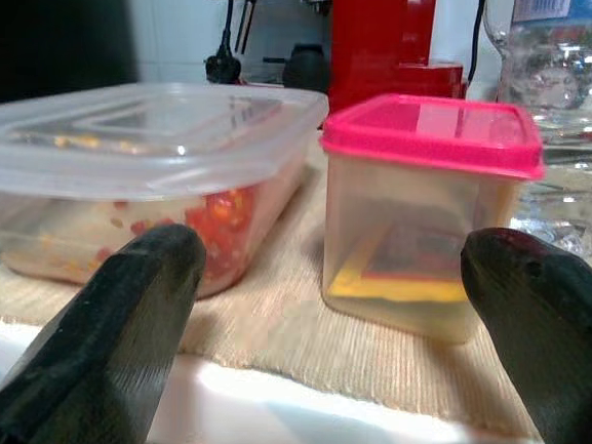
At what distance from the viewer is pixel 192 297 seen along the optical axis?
9.5 centimetres

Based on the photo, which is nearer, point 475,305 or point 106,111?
point 475,305

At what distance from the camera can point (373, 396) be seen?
0.386ft

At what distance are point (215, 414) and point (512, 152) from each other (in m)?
0.108

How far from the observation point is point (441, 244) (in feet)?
0.402

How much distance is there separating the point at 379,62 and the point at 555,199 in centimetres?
27.9

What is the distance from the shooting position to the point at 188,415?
0.408 feet

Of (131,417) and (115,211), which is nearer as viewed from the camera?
(131,417)

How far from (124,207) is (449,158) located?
10.1cm

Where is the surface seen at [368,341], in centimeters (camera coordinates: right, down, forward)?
(2.4, 4.0, 13.8)

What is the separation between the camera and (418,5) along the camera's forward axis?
39.6 centimetres

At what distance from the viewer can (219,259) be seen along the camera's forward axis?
0.150m

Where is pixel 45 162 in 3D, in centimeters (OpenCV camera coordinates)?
(-7.4, -1.8, 12.3)

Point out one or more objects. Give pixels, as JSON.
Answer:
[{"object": "pink-lidded box", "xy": [430, 213]}]

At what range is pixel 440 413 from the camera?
0.112 metres

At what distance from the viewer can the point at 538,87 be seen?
17.3 centimetres

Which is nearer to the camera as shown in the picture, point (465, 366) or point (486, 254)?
point (486, 254)

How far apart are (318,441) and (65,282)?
0.112 meters
